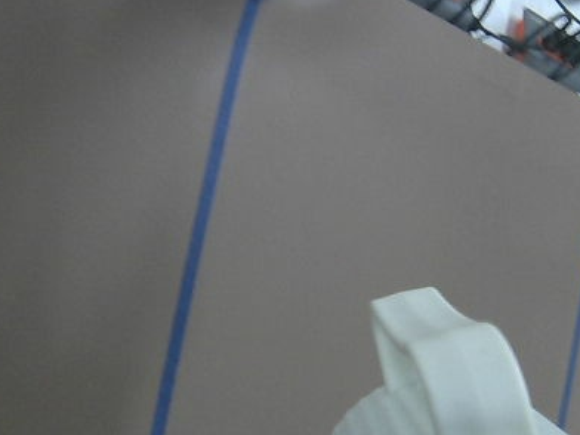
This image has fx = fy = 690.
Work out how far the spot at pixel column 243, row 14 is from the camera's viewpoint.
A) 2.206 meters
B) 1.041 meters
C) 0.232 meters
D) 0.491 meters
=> D) 0.491 meters
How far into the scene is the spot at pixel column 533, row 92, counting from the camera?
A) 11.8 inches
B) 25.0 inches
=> B) 25.0 inches
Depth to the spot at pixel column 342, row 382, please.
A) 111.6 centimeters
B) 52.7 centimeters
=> B) 52.7 centimeters
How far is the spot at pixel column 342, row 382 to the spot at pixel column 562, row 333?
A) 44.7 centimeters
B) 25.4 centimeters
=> B) 25.4 centimeters
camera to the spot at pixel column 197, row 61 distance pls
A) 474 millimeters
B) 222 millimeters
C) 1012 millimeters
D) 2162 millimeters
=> A) 474 millimeters
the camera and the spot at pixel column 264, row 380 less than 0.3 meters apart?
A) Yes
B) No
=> B) No
